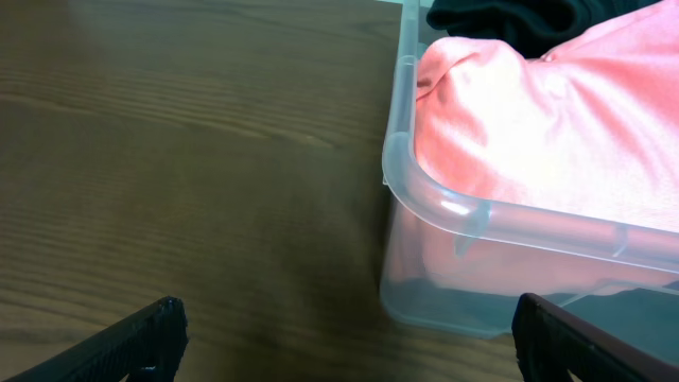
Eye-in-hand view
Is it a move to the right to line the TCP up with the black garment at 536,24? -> yep
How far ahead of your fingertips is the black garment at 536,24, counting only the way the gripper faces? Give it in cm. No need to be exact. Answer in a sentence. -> The gripper's remaining advance to be level with the black garment at 536,24 is 15 cm.
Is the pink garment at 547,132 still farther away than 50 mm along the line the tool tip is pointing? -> yep
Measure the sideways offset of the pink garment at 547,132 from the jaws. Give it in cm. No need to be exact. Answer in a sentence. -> The left-right offset of the pink garment at 547,132 with respect to the end effector is 9 cm to the right.
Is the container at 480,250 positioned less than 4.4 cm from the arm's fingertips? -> nope
